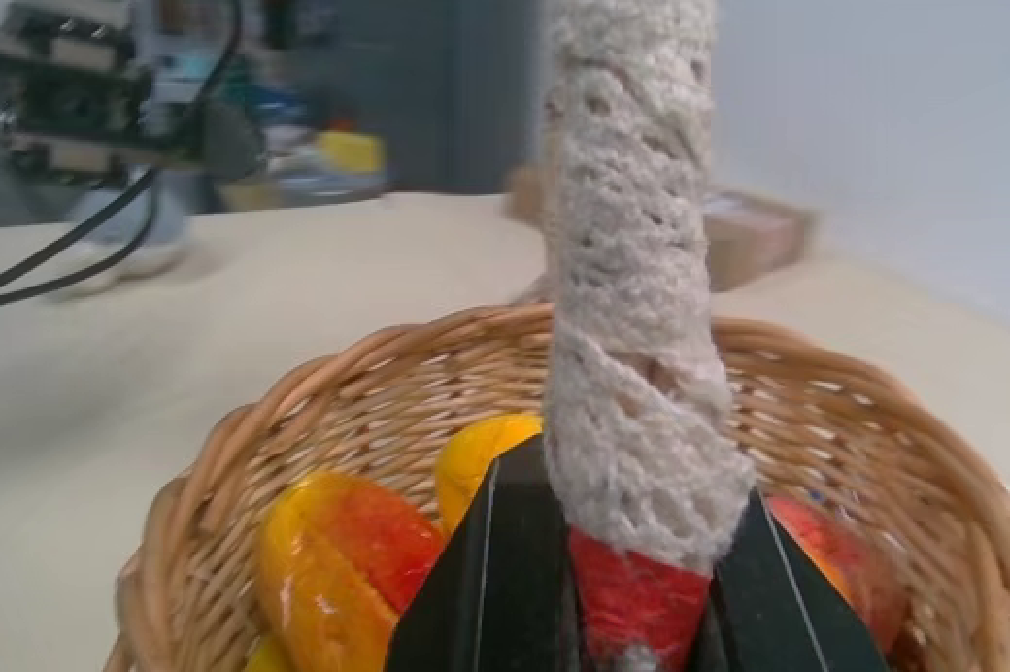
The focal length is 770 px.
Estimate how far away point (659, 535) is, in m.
0.060
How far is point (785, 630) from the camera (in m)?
0.058
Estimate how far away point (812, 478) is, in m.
0.258
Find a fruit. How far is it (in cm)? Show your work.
Pixel: (463, 465)
Opposite edges: (437, 501), (514, 413)
Apparent span = √((514 − 437)² + (501 − 413)²) = 117 px
Physical span ≈ 3.5 cm
Distance from the camera = focal length × physical span / apparent span = 770 × 3.5 / 117 = 23.0 cm
